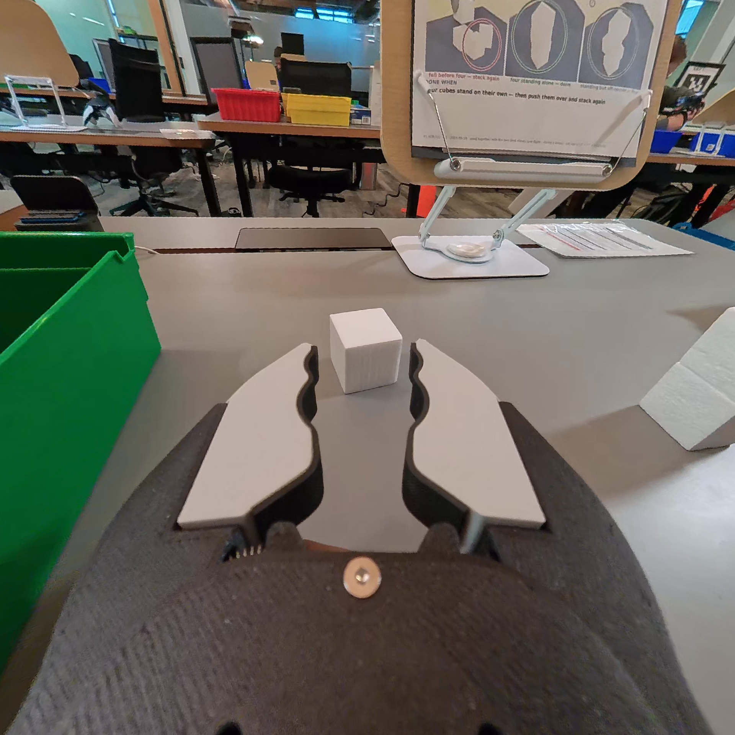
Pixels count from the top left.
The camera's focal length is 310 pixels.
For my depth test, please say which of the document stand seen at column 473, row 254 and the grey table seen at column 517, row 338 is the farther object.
the document stand
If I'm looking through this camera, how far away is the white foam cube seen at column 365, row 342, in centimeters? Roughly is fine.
about 24 cm
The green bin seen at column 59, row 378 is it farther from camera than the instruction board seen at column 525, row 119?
no
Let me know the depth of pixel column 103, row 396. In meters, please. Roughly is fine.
about 0.20 m
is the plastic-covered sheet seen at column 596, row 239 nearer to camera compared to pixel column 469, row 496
no
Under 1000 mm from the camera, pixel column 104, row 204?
no
